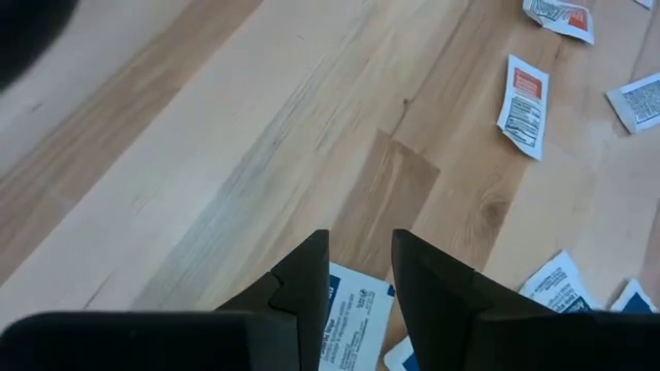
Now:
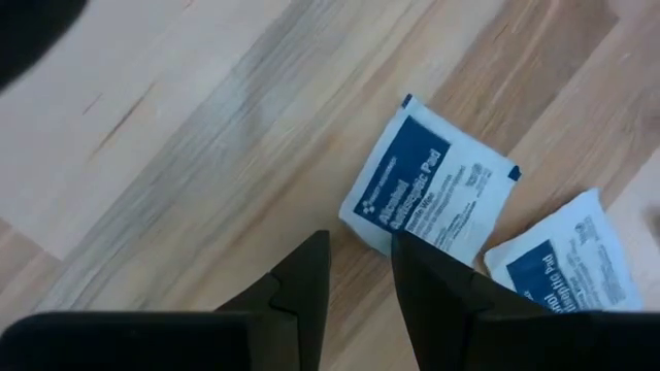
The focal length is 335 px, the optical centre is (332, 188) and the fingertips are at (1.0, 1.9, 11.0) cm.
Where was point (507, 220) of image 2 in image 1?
[394, 328]
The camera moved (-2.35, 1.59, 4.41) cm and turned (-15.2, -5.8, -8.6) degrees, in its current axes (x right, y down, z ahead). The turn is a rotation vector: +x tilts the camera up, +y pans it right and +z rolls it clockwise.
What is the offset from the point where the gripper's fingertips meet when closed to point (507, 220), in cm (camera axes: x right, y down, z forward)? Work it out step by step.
Same point in image 1: (394, 328)
Lens distortion: small
With the camera's turn undone = (394, 328) rotated by (15.2, 5.8, 8.6) degrees = (410, 244)
Shift in x = 410 − 507 = -97 px
Pixels from centre = 410 − 332 = 78 px
Depth = (focal length × move right − pixels from centre × move ahead) / shift = (335 × (-2.35) − 78 × 4.41) / (-97) = (-787.25 − 343.98) / (-97) = -1131.23 / (-97) = 11.7 cm
Right of the camera = (x − centre x) × depth / focal length = (507 − 332) × 11.7 / 335 = 6.1 cm
Down from the camera = (y − centre y) × depth / focal length = (220 − 188) × 11.7 / 335 = 1.1 cm
From the fingertips = (right, down, depth) − fingertips = (6.1, 1.1, 11.7) − (1.0, 1.9, 11.0) = (5.1, -0.8, 0.7) cm
Would closing now pinch that exact spot? no
